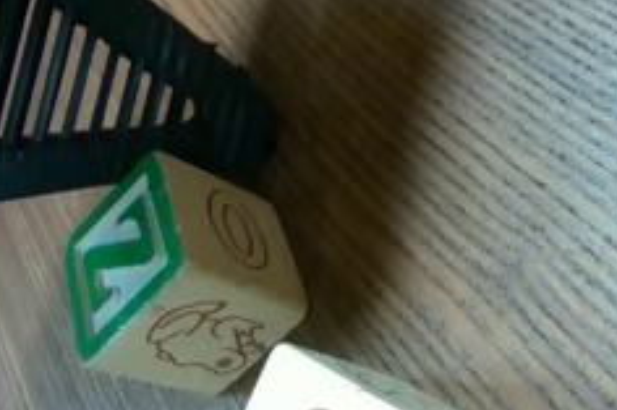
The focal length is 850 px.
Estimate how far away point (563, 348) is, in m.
0.123
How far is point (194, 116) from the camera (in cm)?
16.6
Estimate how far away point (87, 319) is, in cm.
14.8
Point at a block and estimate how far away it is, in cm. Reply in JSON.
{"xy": [189, 301], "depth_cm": 14.1}
